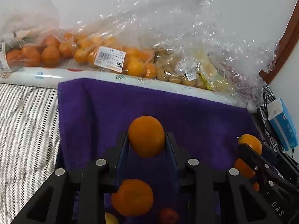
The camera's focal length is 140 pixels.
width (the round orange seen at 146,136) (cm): 3.0
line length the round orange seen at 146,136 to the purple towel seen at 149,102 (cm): 9.5
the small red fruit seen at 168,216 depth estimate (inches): 4.0
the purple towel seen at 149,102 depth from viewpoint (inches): 7.7
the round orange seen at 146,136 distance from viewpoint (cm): 10.4
